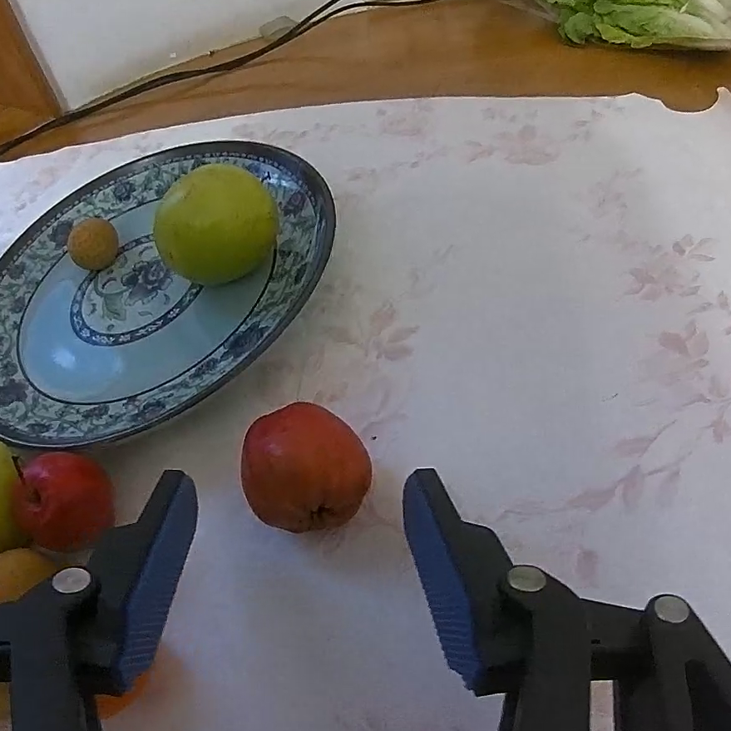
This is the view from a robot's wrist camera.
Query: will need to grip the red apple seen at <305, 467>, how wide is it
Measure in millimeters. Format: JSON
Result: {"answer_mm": 32}
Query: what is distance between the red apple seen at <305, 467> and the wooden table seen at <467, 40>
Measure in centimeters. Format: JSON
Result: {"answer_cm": 37.3}
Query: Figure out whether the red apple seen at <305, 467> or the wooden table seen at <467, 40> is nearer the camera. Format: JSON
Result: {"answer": "red apple"}
